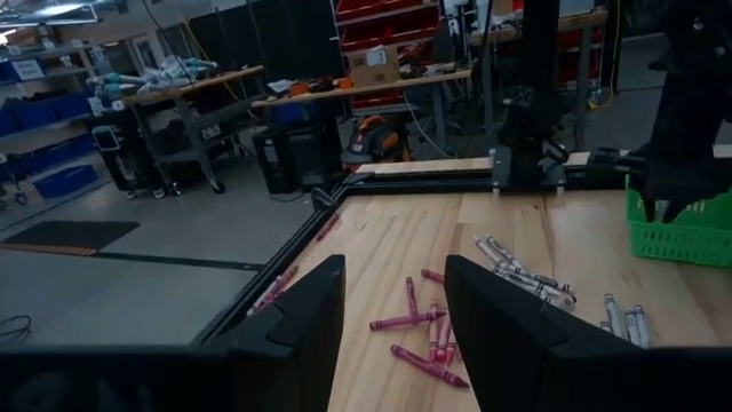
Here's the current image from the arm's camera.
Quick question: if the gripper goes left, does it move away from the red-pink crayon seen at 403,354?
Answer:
yes
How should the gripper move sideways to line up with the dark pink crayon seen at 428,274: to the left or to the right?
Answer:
right
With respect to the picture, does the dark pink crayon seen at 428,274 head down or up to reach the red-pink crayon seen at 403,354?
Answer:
down
